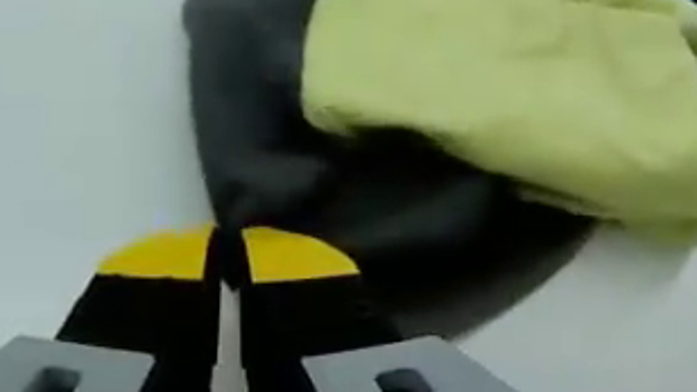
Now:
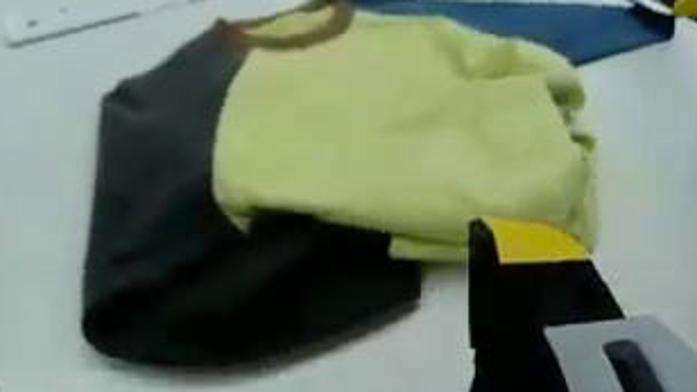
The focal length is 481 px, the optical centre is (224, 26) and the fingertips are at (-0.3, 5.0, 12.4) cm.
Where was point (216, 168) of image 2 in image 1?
[305, 77]
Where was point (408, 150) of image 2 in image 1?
[528, 78]
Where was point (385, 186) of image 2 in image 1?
[503, 115]
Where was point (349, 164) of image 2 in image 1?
[457, 85]
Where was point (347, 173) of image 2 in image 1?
[458, 99]
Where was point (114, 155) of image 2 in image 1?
[196, 59]
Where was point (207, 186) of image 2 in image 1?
[295, 95]
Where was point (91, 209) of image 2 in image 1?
[181, 117]
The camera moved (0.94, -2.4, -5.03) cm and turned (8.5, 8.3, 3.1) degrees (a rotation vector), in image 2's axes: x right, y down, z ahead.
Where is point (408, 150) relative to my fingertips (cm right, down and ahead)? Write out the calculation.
In image 1: (528, 78)
Lens distortion: too large to triangulate
Depth by eye ≈ 26.3 cm
Right of the camera ≈ 10.9 cm
Down from the camera ≈ 7.3 cm
Offset = (right, down, depth) - fingertips = (10.9, 7.3, 26.3) - (-0.3, 5.0, 12.4) = (11.2, 2.3, 13.9) cm
Between the fingers? no
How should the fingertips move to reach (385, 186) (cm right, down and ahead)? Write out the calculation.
In image 1: (503, 115)
Lens distortion: too large to triangulate
Depth by eye ≈ 23.5 cm
Right of the camera ≈ 8.6 cm
Down from the camera ≈ 8.5 cm
Offset = (right, down, depth) - fingertips = (8.6, 8.5, 23.5) - (-0.3, 5.0, 12.4) = (8.9, 3.5, 11.1) cm
Between the fingers? no
